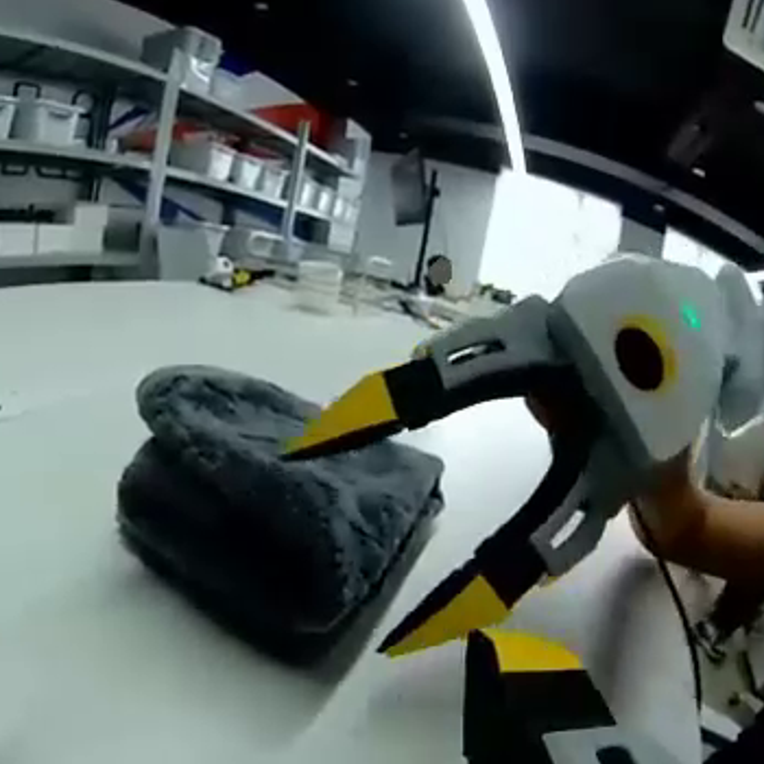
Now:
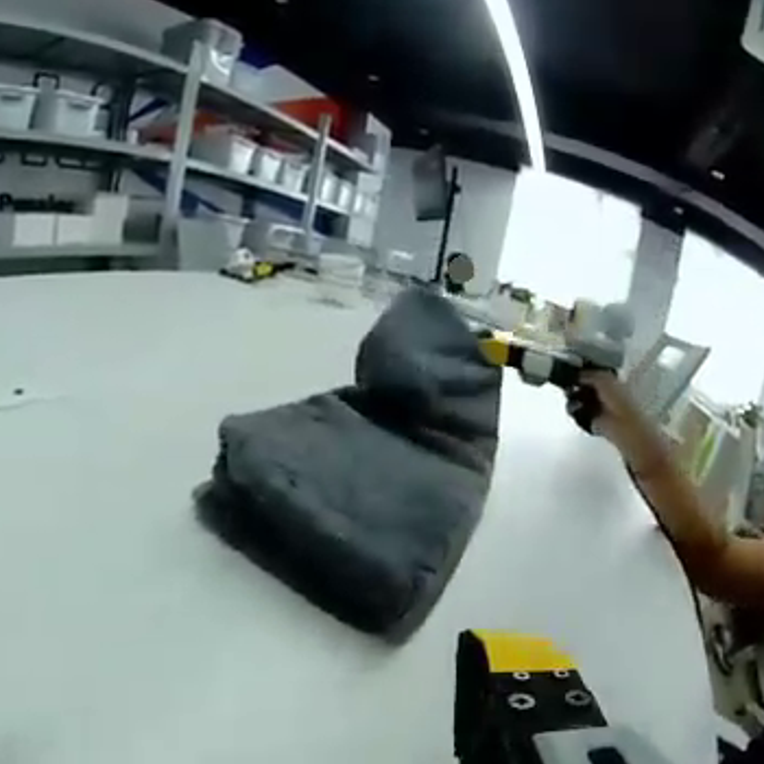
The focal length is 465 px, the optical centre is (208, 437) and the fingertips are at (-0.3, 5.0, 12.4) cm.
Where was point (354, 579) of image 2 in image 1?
[311, 586]
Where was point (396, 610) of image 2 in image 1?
[352, 615]
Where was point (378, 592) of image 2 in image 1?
[334, 598]
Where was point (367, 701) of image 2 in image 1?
[342, 711]
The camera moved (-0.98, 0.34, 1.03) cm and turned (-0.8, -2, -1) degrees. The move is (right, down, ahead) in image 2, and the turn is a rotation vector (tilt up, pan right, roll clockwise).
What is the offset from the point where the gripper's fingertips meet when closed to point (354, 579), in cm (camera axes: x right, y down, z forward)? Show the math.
In image 1: (311, 586)
Lens distortion: too large to triangulate
Depth ≈ 20.0 cm
Right of the camera ≈ 6.8 cm
Down from the camera ≈ 6.6 cm
From the fingertips = (right, down, depth) − fingertips = (6.8, 6.6, 20.0) − (-0.3, 5.0, 12.4) = (7.1, 1.6, 7.6) cm
Between the fingers? no
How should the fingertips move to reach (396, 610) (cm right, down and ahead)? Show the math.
In image 1: (352, 615)
Lens distortion: too large to triangulate
Depth ≈ 18.4 cm
Right of the camera ≈ 8.3 cm
Down from the camera ≈ 7.7 cm
From the fingertips = (right, down, depth) − fingertips = (8.3, 7.7, 18.4) − (-0.3, 5.0, 12.4) = (8.6, 2.7, 6.0) cm
Between the fingers? no
